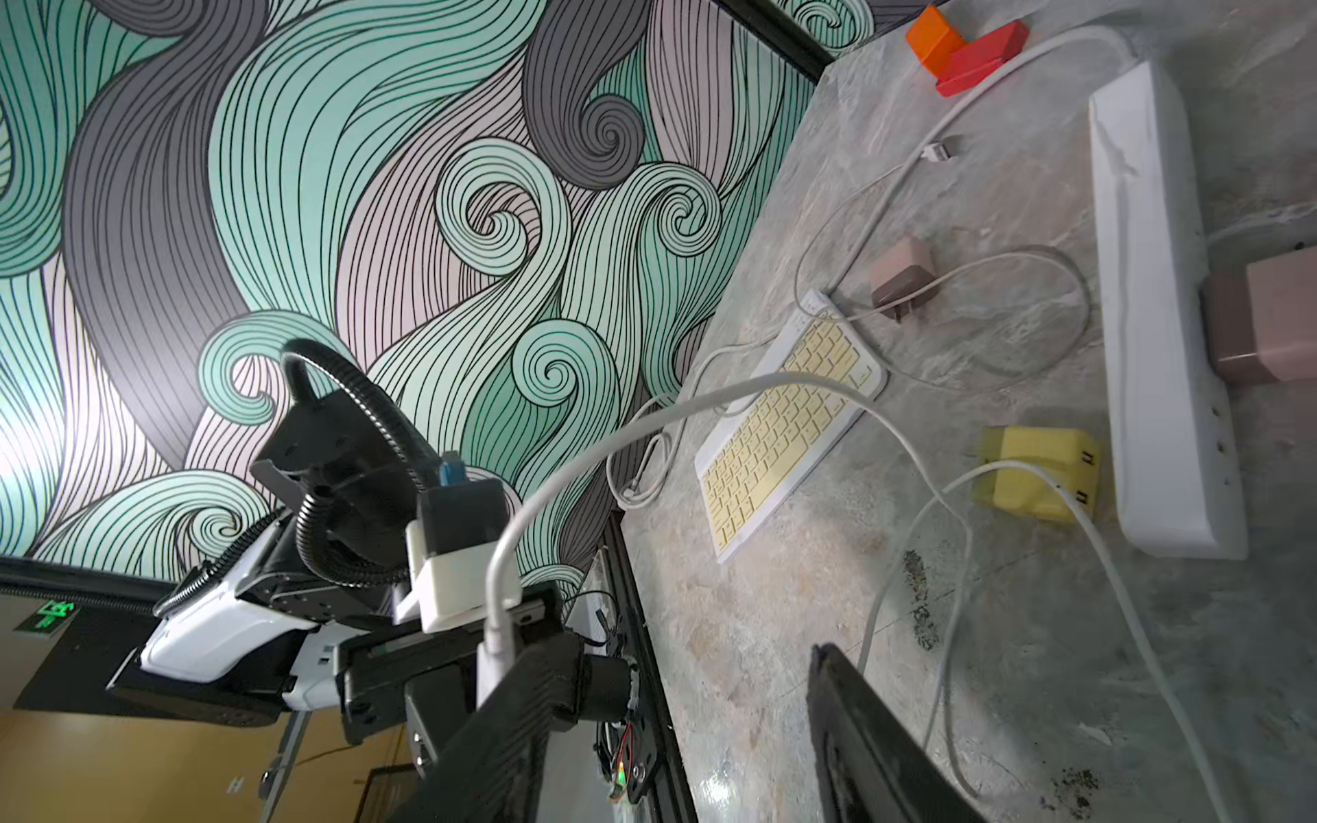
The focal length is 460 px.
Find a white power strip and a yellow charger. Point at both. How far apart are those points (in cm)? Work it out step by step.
White power strip: pixel (1173, 433), depth ≈ 17.4 cm
Yellow charger: pixel (1058, 450), depth ≈ 22.0 cm
Gap across the image ≈ 1.1 cm
Depth gap = 22.0 - 17.4 = 4.6 cm
Straight-line distance = √(gap across the image² + depth gap²) = √(1.1² + 4.6²) = 4.7 cm
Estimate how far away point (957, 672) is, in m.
0.25
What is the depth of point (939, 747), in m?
0.25
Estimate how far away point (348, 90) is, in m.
0.56
